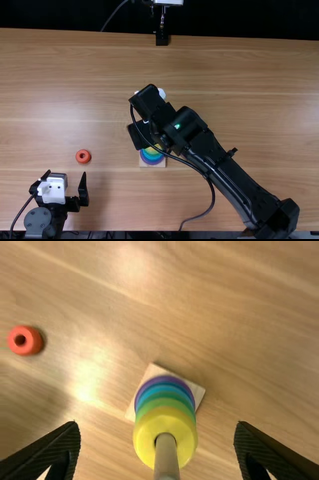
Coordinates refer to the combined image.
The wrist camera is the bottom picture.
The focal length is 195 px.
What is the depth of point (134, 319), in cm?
27.7
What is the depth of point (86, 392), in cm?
28.4
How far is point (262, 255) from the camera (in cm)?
26.6
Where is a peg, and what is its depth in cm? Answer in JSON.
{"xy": [167, 458], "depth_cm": 11.4}
